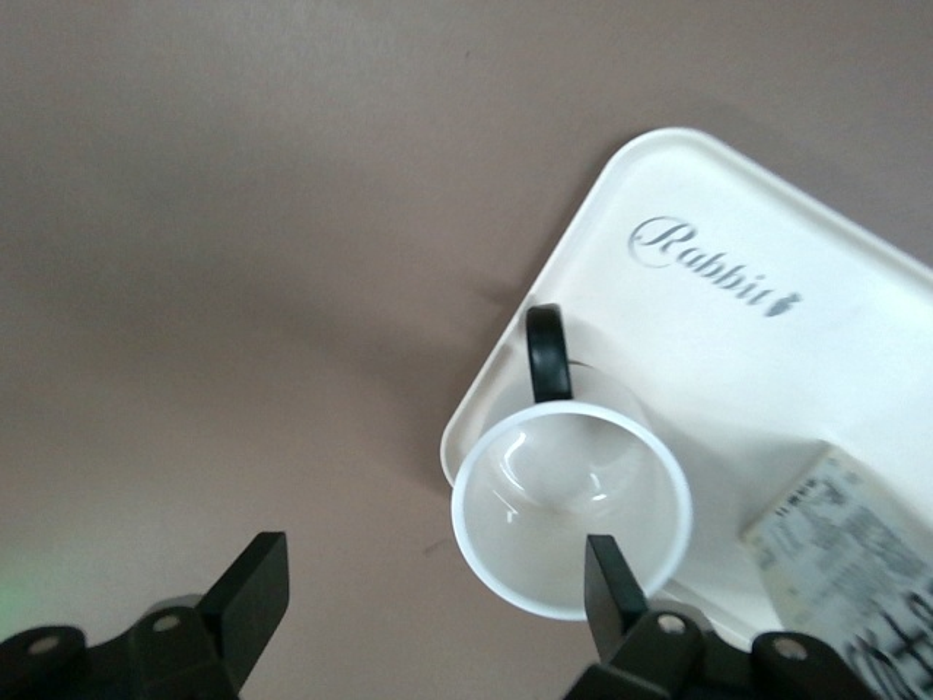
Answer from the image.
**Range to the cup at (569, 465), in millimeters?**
About 309 mm.

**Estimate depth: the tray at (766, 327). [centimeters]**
About 27.9 cm.

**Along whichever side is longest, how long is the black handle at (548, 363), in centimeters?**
About 4.0 cm.

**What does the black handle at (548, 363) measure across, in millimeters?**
About 15 mm.

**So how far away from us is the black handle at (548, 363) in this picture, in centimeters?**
About 22.5 cm.

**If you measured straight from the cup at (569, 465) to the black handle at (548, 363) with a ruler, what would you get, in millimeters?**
About 104 mm.

